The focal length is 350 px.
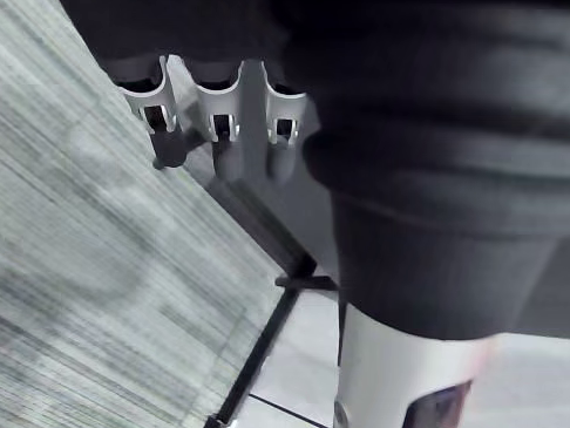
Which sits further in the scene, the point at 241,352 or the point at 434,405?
the point at 241,352

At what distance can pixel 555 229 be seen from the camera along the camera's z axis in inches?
2.07

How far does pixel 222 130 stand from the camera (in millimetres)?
162

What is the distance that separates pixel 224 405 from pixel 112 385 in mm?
253

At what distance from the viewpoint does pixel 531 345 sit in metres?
0.48

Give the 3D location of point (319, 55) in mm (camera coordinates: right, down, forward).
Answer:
(5, -25, 56)

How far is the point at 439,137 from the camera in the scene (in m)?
0.05

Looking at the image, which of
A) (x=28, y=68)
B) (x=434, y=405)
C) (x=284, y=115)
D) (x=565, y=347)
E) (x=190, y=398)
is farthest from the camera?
(x=190, y=398)

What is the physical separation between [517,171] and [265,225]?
2.781ft

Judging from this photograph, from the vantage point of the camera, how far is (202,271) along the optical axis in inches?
30.49

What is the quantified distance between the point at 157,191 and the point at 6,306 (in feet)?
1.00

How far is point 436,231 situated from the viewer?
0.05 metres

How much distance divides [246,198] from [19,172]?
0.43m

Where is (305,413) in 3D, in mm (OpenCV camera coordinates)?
(39, 370, 644)

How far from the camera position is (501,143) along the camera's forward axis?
0.05m

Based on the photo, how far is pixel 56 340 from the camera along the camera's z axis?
0.60 meters

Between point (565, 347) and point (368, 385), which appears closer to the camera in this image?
point (368, 385)

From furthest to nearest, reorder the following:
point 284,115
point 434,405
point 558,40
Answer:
1. point 284,115
2. point 434,405
3. point 558,40

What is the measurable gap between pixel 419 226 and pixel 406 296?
0.56 inches

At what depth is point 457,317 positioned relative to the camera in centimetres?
5.9

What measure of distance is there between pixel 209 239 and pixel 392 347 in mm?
746

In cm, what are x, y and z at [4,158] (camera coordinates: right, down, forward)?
(-43.6, -8.5, 56.9)

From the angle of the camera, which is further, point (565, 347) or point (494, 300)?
point (565, 347)
